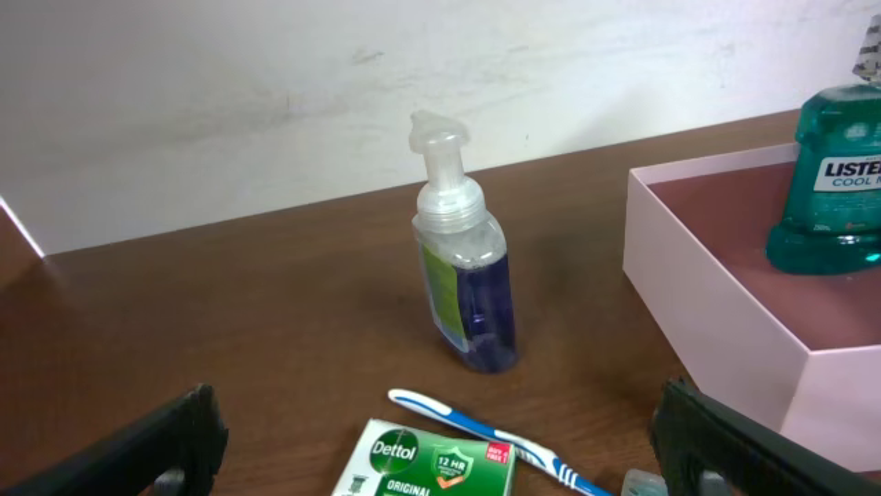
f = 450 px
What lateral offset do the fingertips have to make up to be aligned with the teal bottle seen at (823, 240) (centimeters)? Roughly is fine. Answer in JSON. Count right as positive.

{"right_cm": 28}

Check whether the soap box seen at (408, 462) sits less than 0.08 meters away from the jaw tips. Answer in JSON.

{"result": false}

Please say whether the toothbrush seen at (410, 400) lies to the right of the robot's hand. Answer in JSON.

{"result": false}

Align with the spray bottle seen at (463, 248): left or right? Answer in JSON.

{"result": "right"}

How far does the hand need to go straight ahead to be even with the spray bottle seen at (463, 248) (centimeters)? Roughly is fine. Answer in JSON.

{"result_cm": 17}

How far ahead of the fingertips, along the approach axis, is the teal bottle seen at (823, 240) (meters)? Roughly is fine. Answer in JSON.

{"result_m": 0.22}

